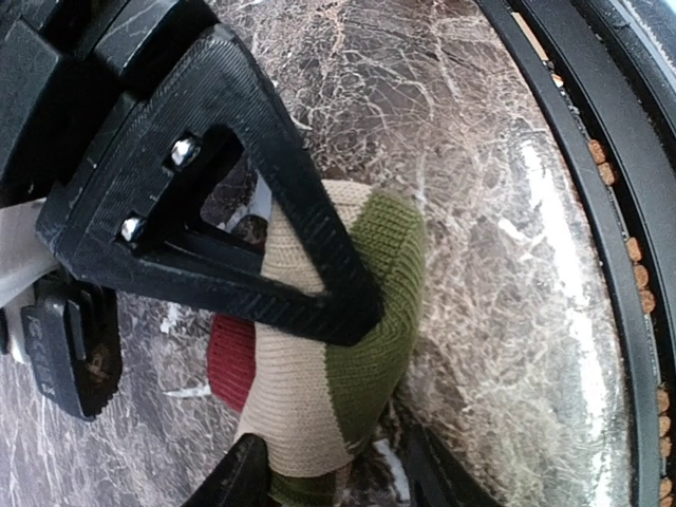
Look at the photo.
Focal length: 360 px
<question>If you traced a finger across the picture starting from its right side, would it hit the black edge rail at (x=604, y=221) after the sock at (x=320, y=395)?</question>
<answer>No.</answer>
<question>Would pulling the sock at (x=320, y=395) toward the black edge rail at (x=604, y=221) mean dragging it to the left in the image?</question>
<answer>No.</answer>
